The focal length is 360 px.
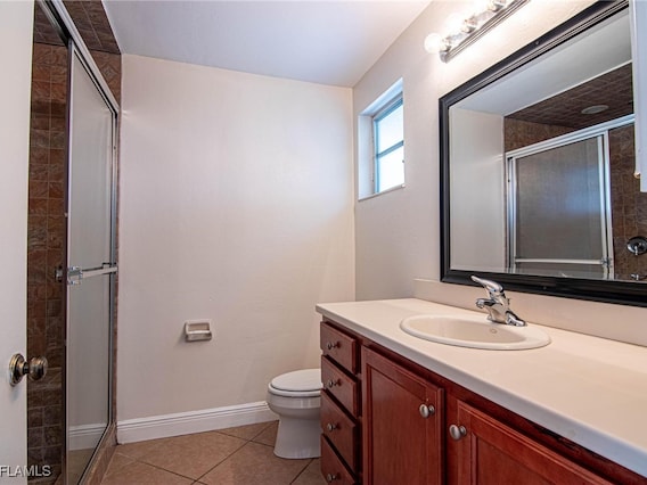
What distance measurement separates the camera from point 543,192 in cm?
122

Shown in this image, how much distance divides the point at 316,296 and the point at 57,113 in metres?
1.80

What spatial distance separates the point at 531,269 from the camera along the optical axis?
4.05 feet

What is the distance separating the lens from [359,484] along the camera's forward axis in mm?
1304

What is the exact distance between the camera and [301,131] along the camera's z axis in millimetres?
2565

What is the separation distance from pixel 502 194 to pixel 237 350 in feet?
6.08

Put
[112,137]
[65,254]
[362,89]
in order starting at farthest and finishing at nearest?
[362,89], [112,137], [65,254]

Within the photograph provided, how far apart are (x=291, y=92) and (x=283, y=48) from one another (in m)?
0.41

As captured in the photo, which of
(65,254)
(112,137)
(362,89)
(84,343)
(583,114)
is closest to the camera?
(583,114)

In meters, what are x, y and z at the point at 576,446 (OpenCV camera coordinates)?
(0.40, 0.32, 0.55)

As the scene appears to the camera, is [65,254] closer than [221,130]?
Yes

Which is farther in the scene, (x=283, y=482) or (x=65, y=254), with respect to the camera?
(x=283, y=482)

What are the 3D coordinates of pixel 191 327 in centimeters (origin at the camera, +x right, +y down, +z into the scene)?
(-83, 53, 230)

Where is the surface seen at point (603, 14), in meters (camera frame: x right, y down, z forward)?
(0.79, -0.65, 0.99)

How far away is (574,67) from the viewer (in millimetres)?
1095

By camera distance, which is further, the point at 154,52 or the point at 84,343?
the point at 154,52

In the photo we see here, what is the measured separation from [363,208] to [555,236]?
1.44 meters

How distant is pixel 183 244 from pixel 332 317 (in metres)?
1.24

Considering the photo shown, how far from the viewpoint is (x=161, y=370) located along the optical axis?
2249 millimetres

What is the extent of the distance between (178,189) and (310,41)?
3.93 feet

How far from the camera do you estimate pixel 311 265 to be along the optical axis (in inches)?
101

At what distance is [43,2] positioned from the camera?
1.17m

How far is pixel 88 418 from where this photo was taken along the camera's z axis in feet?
5.59
